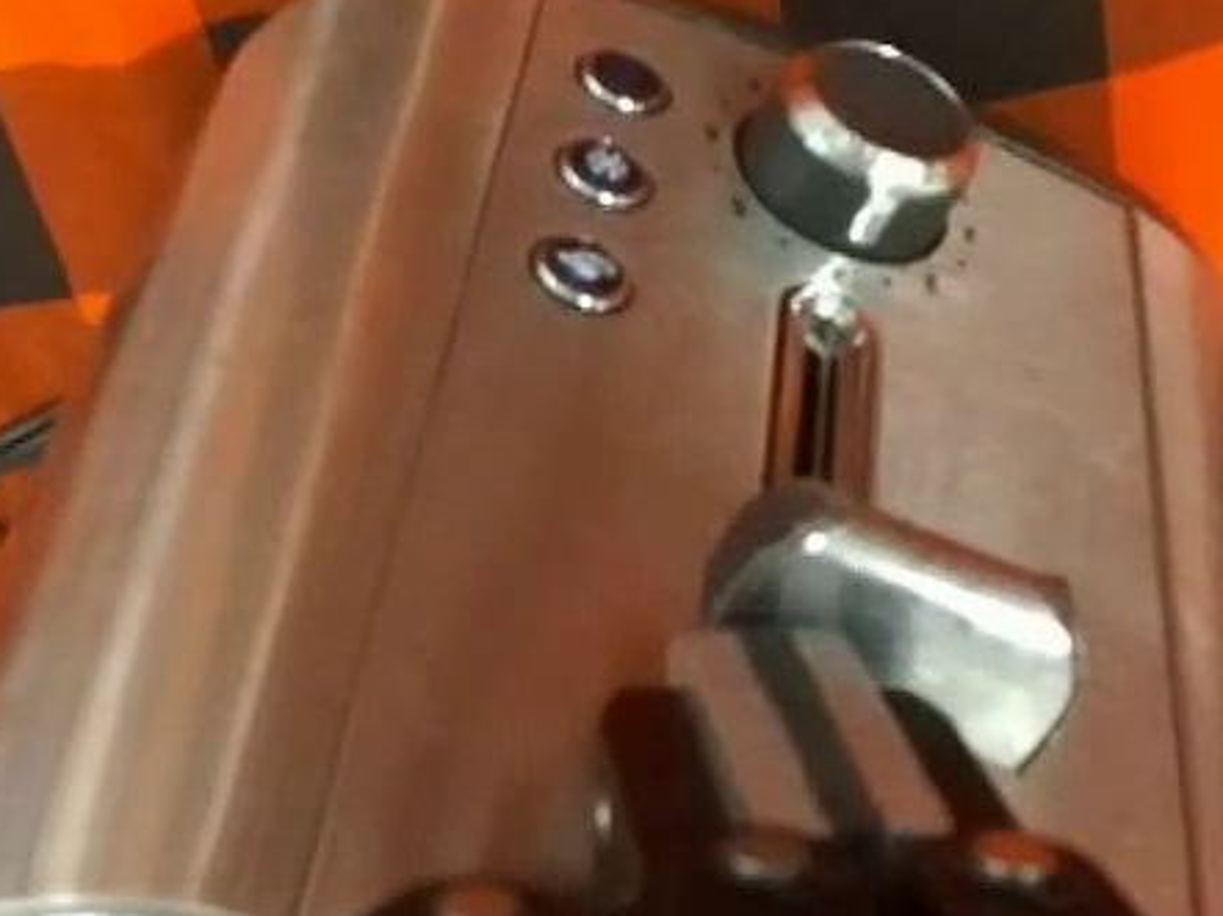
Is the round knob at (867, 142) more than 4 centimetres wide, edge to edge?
nope
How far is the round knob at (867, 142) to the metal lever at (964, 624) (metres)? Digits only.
0.081
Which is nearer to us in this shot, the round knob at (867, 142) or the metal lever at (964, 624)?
metal lever
